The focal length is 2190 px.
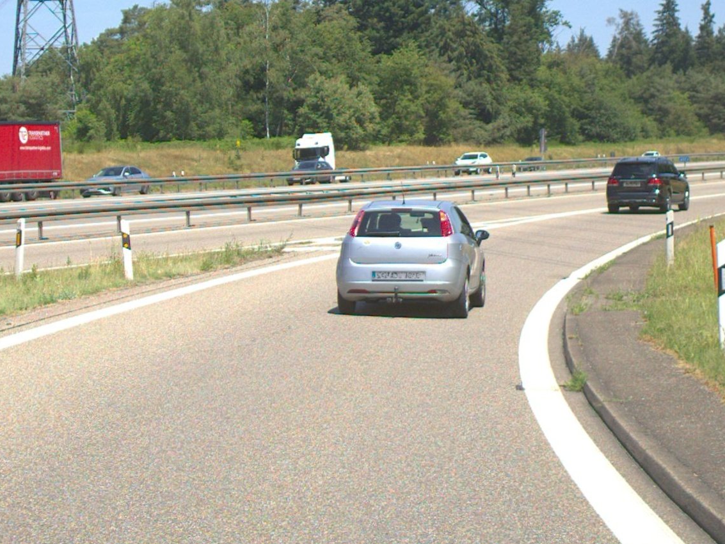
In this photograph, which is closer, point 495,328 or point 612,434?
point 612,434

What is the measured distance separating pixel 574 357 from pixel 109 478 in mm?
11253

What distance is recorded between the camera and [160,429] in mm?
15058

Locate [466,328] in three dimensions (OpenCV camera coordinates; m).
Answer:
(1.26, 0.67, 26.63)

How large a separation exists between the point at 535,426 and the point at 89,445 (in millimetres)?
3626

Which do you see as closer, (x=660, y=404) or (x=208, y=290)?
(x=660, y=404)

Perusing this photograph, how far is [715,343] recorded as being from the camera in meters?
20.9

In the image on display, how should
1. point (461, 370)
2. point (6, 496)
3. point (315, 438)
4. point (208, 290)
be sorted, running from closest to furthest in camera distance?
point (6, 496)
point (315, 438)
point (461, 370)
point (208, 290)

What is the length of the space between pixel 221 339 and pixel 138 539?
540 inches

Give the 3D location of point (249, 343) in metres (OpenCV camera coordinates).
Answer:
(-1.21, 0.76, 23.46)

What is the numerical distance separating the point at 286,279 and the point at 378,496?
2451 cm

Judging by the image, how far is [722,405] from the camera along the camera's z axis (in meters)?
16.4

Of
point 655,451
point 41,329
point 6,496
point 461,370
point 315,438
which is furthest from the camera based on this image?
point 41,329

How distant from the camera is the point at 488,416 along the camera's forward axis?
1681cm

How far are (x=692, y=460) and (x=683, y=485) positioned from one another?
95 cm

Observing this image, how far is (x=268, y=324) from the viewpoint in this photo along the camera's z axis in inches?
1039

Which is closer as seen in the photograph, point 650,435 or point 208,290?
point 650,435

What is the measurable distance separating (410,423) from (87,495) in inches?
187

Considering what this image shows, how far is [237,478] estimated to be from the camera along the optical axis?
12.6m

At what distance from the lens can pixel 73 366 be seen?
19.9 m

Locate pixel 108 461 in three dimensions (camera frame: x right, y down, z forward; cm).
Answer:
(-153, 113, 1317)

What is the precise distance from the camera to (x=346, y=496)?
11959 mm

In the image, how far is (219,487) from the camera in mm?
12185
